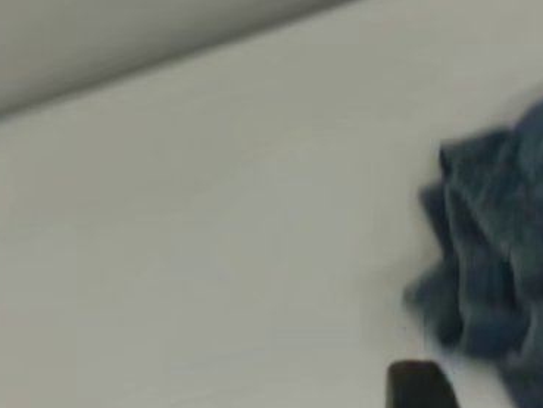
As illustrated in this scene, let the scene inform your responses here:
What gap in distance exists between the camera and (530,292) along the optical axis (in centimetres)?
57.4

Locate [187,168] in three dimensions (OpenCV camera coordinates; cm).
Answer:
(-6.2, -2.6, 66.7)

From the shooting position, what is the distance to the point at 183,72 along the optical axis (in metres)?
0.70

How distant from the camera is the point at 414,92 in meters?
0.67

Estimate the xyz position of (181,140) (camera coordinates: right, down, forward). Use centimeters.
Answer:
(-6.8, -4.8, 67.9)

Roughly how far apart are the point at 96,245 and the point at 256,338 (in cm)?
13.9

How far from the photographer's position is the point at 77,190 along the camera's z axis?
2.206 ft

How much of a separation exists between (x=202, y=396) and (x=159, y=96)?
23.9cm

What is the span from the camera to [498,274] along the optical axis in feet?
1.92

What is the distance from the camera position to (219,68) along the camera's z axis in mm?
701

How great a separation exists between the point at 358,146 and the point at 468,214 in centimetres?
9.8

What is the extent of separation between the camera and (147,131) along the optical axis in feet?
2.25

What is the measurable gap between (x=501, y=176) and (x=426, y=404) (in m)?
0.52

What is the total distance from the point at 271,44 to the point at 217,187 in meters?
0.13

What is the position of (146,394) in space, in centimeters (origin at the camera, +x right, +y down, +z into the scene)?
(-8.3, 12.7, 60.1)

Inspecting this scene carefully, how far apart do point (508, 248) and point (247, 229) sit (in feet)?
0.59

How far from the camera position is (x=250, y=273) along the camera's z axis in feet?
2.05

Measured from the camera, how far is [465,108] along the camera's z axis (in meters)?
0.66
